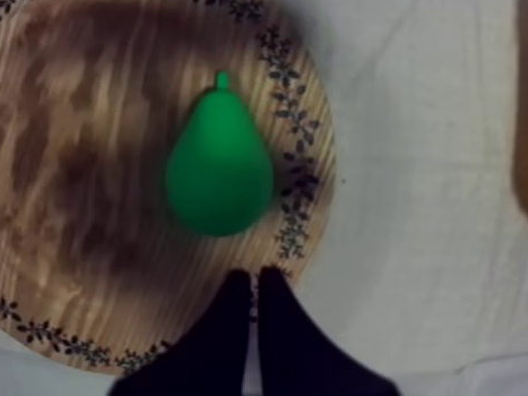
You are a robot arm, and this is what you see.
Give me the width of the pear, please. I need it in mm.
56
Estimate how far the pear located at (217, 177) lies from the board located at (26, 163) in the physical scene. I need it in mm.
143
